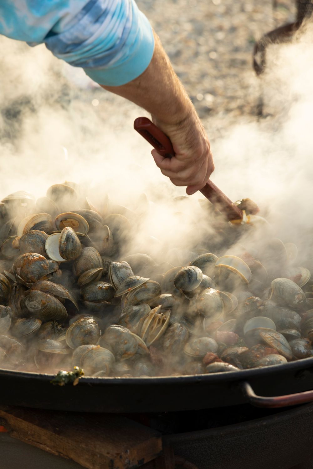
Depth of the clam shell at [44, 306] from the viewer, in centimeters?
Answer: 102.9 cm
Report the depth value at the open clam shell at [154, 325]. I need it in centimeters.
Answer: 100.8 cm
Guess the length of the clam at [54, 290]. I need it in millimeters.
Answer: 79 mm
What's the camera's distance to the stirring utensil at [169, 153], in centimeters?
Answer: 106.8 cm
